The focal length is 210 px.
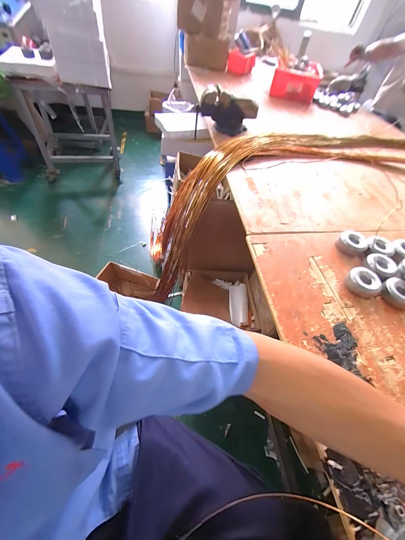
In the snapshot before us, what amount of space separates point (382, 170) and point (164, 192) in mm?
1429

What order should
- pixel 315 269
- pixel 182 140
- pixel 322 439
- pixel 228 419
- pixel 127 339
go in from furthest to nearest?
pixel 182 140, pixel 228 419, pixel 315 269, pixel 322 439, pixel 127 339

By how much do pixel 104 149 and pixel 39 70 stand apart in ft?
2.924

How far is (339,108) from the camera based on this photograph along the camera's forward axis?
4.206ft

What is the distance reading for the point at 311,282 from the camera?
20.87 inches

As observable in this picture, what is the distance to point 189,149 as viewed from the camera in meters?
1.602

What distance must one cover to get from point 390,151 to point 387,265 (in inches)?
33.88

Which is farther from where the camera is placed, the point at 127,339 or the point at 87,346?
the point at 127,339

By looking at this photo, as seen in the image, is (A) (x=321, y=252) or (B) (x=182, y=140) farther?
(B) (x=182, y=140)

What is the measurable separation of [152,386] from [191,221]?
703mm

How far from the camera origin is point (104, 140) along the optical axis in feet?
6.841

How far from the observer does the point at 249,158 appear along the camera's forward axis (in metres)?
0.842

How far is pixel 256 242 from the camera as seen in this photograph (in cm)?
59.6

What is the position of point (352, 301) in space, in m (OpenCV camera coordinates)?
(0.359, 0.075, 0.507)

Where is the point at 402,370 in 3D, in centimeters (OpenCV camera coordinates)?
(40.1, 20.1, 42.5)

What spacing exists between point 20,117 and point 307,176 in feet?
7.221

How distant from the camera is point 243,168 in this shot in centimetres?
80.7

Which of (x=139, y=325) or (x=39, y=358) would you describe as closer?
(x=39, y=358)

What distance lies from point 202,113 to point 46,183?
1.585 metres

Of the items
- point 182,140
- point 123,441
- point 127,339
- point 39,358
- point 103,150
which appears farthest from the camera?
point 103,150

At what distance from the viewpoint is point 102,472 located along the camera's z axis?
327 millimetres

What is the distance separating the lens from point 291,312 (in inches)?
18.90

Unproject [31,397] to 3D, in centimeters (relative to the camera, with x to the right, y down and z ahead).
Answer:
(-10.0, 7.5, 12.4)
